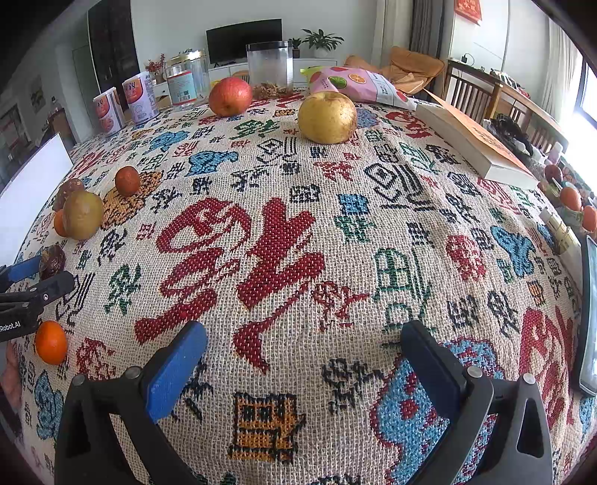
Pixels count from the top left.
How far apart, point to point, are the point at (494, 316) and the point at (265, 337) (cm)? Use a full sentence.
The distance separating the point at (494, 316) and the point at (265, 337) is roughly 14 centimetres.
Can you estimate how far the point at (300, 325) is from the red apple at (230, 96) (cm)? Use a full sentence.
The red apple at (230, 96) and the point at (300, 325) are 31 centimetres apart.
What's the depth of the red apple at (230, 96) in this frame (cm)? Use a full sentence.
The distance from the camera to the red apple at (230, 96) is 25 centimetres.
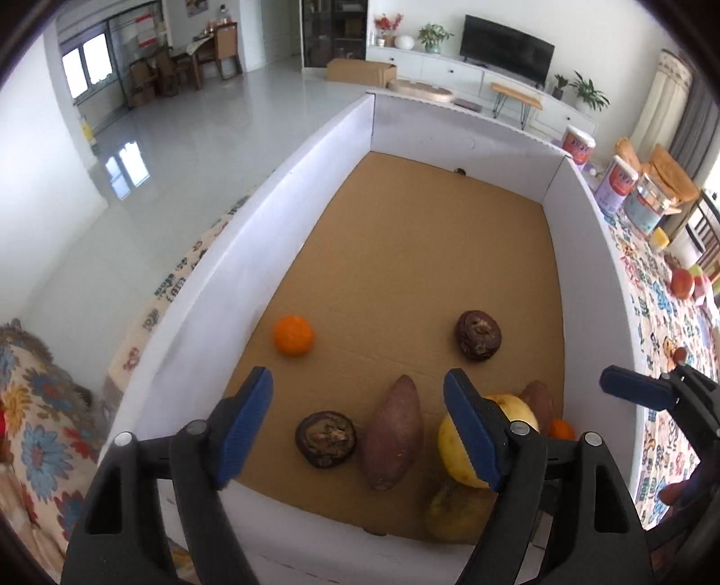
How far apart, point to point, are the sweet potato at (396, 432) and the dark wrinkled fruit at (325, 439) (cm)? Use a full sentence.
The distance separating the sweet potato at (396, 432) and the dark wrinkled fruit at (325, 439) is roughly 5 centimetres.
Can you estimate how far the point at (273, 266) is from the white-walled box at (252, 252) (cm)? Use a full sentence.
The white-walled box at (252, 252) and the point at (273, 266) are 4 centimetres apart.
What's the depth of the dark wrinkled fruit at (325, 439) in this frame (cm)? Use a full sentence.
The distance from the camera to the dark wrinkled fruit at (325, 439) is 16 centimetres.
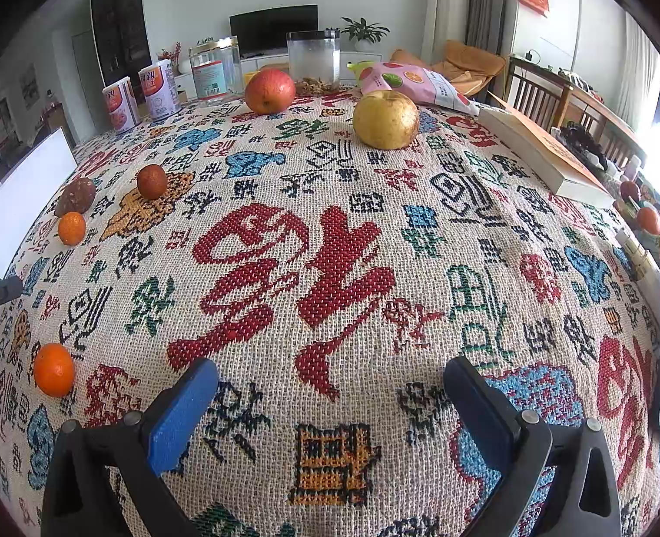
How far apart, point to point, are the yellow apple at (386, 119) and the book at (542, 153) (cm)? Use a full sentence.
The distance separating the yellow apple at (386, 119) and the book at (542, 153) is roughly 20 centimetres.
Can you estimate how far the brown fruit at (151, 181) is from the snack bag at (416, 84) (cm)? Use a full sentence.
The snack bag at (416, 84) and the brown fruit at (151, 181) are 37 centimetres apart.
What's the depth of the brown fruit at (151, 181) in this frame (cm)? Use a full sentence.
The distance from the camera to the brown fruit at (151, 181) is 18 centimetres.
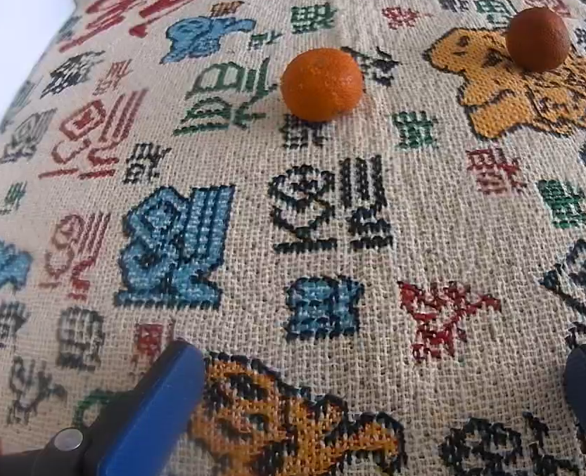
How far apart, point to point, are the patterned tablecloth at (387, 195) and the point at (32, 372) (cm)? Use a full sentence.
The distance separating the patterned tablecloth at (387, 195) and the point at (32, 372) is roughly 14 centimetres.
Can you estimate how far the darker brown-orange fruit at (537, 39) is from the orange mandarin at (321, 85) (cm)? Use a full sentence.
The orange mandarin at (321, 85) and the darker brown-orange fruit at (537, 39) are 10 centimetres apart.
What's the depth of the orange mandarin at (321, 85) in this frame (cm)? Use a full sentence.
The distance from the camera to the orange mandarin at (321, 85) is 15 centimetres.
